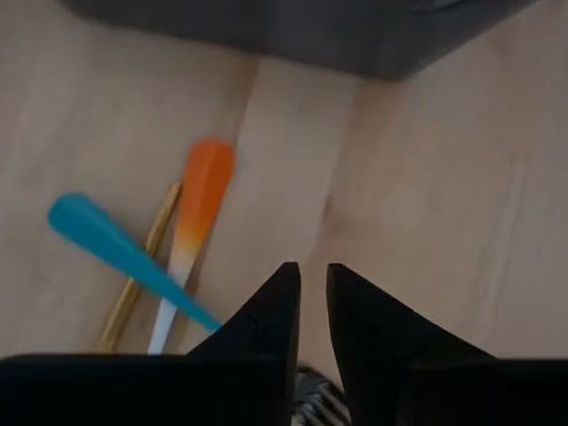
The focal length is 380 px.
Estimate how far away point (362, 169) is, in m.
0.179
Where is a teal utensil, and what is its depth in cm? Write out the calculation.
Pixel: (78, 219)
Endpoints: (54, 202), (190, 297)
Size in the image = √((190 − 54)² + (297 − 202)²) = 166 px
Actual size ≈ 6.5 cm
Depth = focal length × actual size / size in the image = 380 × 6.5 / 166 = 14.9 cm
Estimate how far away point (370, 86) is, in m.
0.181
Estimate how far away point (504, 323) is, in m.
0.186
